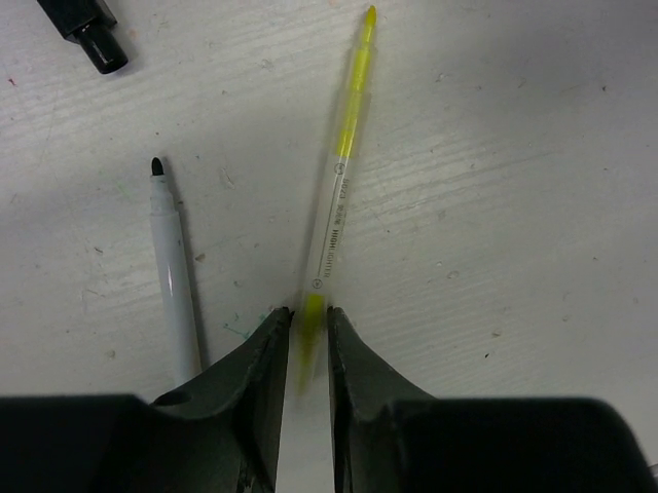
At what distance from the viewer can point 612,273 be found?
168 mm

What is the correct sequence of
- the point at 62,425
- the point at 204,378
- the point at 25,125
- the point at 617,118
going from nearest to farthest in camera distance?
the point at 62,425 → the point at 204,378 → the point at 25,125 → the point at 617,118

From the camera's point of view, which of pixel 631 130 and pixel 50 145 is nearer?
pixel 50 145

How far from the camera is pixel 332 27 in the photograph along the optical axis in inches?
4.86

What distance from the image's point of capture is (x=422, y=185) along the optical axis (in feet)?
0.47

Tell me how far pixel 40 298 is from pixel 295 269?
88mm

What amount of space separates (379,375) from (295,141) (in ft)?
0.27

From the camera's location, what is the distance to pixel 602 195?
0.16 m

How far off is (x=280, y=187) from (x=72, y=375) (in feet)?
0.34

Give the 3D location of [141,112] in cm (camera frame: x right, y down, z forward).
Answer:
(-6.0, -4.2, 12.3)

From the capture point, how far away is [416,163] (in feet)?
0.46

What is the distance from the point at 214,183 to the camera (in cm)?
13.3

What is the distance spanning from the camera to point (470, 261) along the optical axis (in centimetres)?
15.6

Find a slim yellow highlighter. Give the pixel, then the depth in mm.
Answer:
[334,205], 139 mm

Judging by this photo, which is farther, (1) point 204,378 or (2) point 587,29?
(2) point 587,29

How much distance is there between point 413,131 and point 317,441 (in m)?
0.13

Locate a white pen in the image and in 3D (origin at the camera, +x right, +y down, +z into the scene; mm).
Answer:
[173,278], at (-55, 10, 137)

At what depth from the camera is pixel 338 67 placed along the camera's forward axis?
0.417ft

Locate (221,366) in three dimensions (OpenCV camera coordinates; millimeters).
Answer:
(-26, 27, 93)
